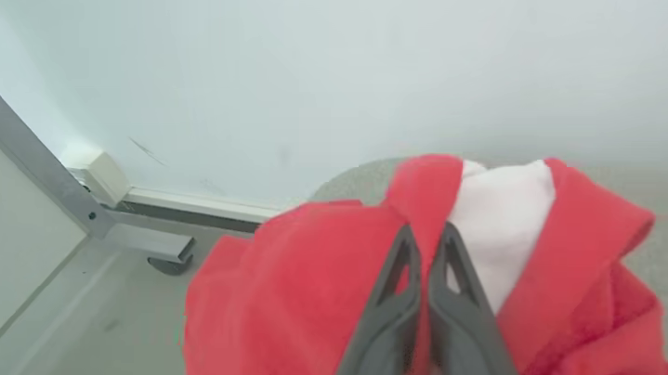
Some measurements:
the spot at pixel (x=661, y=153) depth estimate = 15.7 inches
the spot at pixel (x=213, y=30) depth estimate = 21.2 inches
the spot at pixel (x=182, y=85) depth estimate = 24.1 inches
